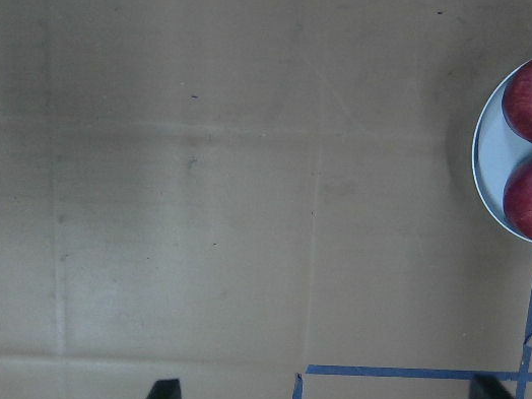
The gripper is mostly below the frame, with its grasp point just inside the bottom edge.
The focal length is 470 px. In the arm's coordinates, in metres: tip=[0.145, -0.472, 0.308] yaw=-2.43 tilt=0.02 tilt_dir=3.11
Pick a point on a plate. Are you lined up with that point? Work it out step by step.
Plate: pixel (490, 153)
Going straight down, the gripper lands at: (296, 243)
Offset right in the picture ≈ 0.188 m
Offset up in the picture ≈ 0.086 m
Picture right, in the arm's axes = (cos(yaw), sin(yaw)) = (cos(-2.43), sin(-2.43)) = (-0.757, -0.653)
Picture up, in the arm's axes = (-sin(yaw), cos(yaw)) = (0.653, -0.757)
Move = offset right * picture right + offset up * picture up = 0.188 * (-0.757, -0.653) + 0.086 * (0.653, -0.757) = (-0.086, -0.188) m
New position = tip + move = (0.145, -0.472) + (-0.086, -0.188) = (0.059, -0.660) m
Length of the move = sqrt((-0.086)^2 + (-0.188)^2) = 0.207 m
Lined up (within 0.02 m)? 0.207 >= 0.02, so no
